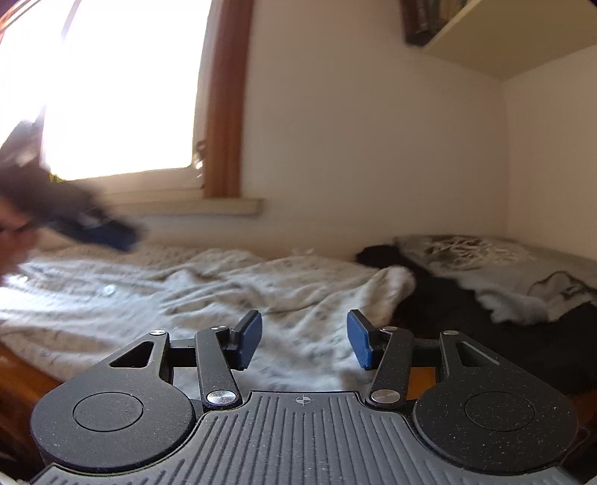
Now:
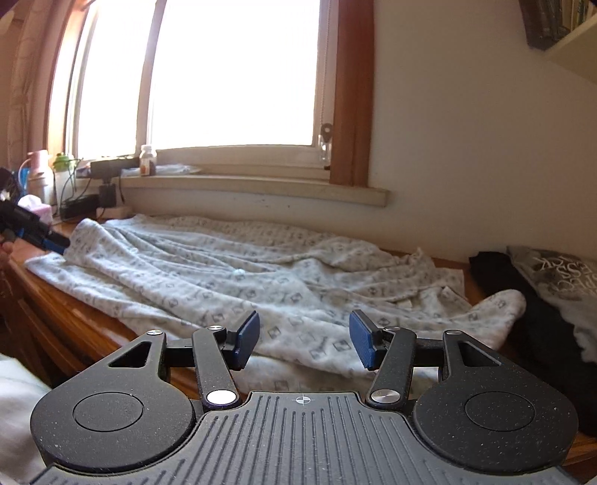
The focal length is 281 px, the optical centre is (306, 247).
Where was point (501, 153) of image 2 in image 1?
[377, 148]
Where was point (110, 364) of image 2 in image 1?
on the gripper
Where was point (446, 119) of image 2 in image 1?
[317, 122]
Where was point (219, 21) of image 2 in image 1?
[114, 47]
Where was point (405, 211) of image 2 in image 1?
[281, 217]
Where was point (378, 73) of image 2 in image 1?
[249, 85]
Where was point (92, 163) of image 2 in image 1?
out of view
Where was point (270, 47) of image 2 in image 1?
[155, 72]
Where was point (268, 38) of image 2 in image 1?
[155, 62]
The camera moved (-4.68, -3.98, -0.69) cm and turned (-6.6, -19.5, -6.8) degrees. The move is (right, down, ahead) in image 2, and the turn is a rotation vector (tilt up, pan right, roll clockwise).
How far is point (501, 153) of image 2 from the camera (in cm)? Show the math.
Same point in image 1: (377, 148)
Lens distortion: too large to triangulate
Estimated depth ≈ 39.9 cm
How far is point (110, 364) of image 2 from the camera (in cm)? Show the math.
Same point in image 1: it moves with the camera, so can't triangulate
Estimated depth ≈ 5.8 cm
